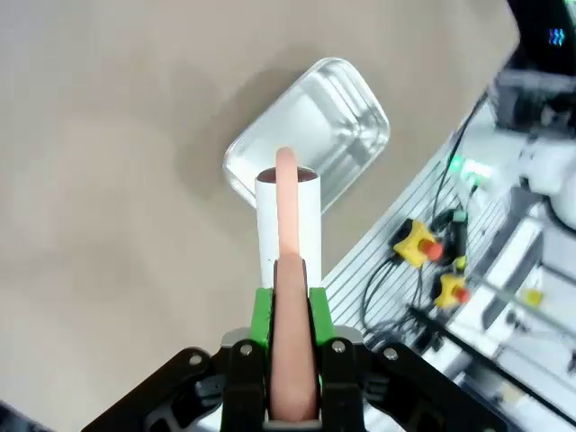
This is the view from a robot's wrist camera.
Along the camera's viewing axis, the point at (416, 131) is 459 mm out.
Straight-line distance, the point at (8, 185) to the point at (529, 69): 2550 mm.
The depth of the point at (531, 142) is 555 mm.
